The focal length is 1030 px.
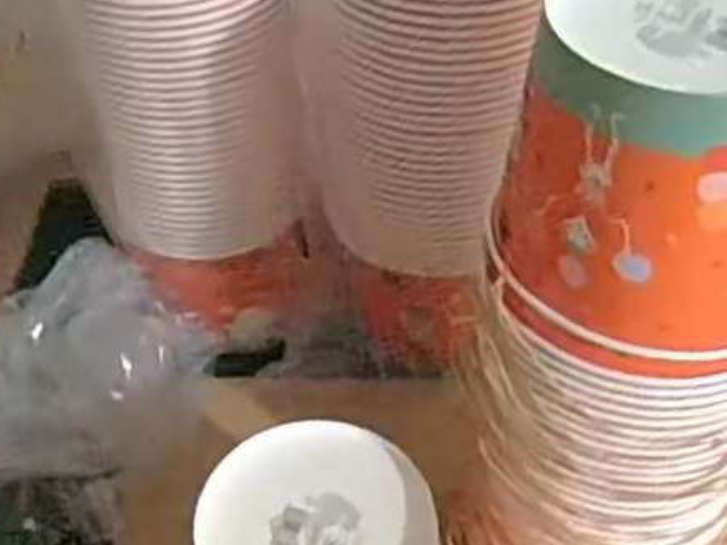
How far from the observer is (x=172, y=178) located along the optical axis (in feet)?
2.307

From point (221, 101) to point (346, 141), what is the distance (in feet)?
0.386

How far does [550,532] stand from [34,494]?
37.1 centimetres

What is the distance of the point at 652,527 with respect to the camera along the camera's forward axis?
1.956ft

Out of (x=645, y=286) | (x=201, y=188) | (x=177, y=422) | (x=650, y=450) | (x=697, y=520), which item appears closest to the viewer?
(x=645, y=286)

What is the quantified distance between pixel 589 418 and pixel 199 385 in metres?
0.372

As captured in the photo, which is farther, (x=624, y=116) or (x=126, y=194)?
(x=126, y=194)

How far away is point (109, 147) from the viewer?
703 mm

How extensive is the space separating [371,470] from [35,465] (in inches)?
11.47

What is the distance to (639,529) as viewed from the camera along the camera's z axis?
59.9 centimetres

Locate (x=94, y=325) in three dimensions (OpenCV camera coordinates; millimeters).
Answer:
(-191, 38, 723)

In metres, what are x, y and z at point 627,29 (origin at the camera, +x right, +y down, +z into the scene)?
(0.116, -0.108, 0.460)

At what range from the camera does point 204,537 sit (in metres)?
0.560

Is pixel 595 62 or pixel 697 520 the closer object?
pixel 595 62

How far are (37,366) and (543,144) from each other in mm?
452

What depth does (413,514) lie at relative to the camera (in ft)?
1.913

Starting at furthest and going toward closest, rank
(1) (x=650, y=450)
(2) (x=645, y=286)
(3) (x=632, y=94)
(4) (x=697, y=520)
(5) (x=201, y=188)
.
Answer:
1. (5) (x=201, y=188)
2. (4) (x=697, y=520)
3. (1) (x=650, y=450)
4. (2) (x=645, y=286)
5. (3) (x=632, y=94)

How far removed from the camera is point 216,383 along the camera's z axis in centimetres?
82.6

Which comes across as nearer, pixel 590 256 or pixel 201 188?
pixel 590 256

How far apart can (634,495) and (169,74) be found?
1.216ft

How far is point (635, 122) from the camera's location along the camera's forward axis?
0.423 meters

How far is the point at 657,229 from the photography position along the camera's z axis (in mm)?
454

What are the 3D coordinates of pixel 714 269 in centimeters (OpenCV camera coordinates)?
(15.1, -0.2, 46.2)
